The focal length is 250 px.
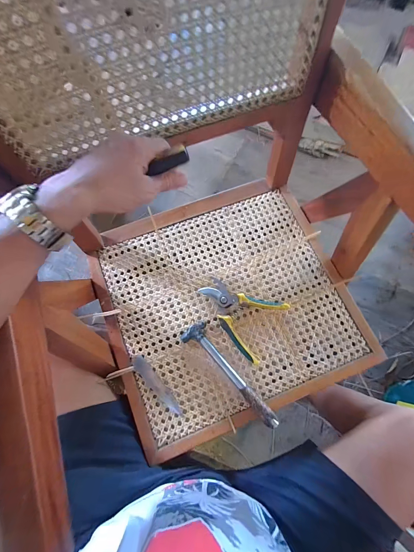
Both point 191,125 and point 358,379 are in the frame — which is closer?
point 191,125

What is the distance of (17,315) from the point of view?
264 mm

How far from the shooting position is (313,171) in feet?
3.70

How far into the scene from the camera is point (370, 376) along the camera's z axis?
92.4 cm

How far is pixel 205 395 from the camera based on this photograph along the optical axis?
0.48 m

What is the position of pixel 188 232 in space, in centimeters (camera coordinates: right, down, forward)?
(-4.3, -10.1, 57.0)

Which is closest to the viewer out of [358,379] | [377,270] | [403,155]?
[403,155]

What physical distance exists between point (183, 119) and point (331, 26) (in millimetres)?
234

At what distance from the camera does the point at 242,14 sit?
296 mm

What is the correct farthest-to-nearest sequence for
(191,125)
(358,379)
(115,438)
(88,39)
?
(358,379) > (115,438) > (191,125) > (88,39)

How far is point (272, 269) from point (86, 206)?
406 millimetres

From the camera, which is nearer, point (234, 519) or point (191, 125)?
point (234, 519)

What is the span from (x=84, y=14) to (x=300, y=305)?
53.6 centimetres

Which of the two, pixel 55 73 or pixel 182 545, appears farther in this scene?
pixel 55 73

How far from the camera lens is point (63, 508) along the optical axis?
9.00 inches

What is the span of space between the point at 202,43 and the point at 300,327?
48.8 cm

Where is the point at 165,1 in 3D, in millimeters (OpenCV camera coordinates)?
(-44, -293, 265)

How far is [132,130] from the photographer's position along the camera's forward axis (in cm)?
36.0

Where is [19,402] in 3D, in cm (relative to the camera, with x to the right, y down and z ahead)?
(-17.9, 12.1, 23.3)

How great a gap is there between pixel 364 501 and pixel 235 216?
0.57 metres

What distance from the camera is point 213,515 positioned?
27.9cm

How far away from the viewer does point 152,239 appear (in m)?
0.56

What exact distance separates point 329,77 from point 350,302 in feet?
1.35
